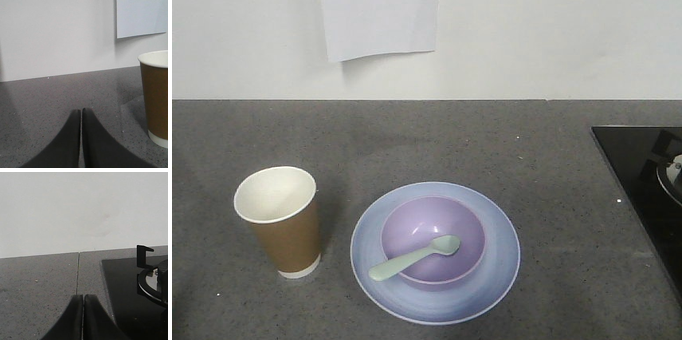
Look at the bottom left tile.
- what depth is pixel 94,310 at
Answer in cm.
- The camera is 9.6 cm from pixel 94,310.
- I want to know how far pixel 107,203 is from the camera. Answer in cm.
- Close to 60.0 cm.
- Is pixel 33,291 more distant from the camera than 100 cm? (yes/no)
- no
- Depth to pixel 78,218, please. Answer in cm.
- 61.5 cm or so.
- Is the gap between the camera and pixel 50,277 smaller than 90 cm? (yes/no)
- yes
